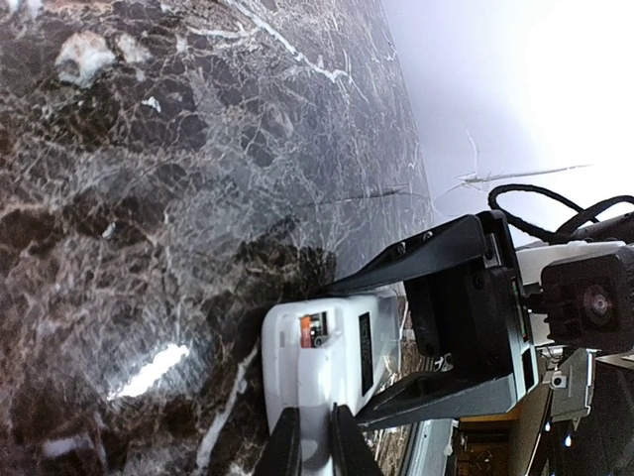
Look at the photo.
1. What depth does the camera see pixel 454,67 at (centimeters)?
It's roughly 58.6 cm from the lens.
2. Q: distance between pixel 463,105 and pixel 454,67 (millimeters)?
That's roughly 80 mm.
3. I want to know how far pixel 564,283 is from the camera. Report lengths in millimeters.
About 106 mm from the camera.
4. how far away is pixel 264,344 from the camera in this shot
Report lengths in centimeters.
Approximately 10.2 cm.
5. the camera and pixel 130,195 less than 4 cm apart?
No.
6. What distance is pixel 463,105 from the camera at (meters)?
Roughly 0.608 m.
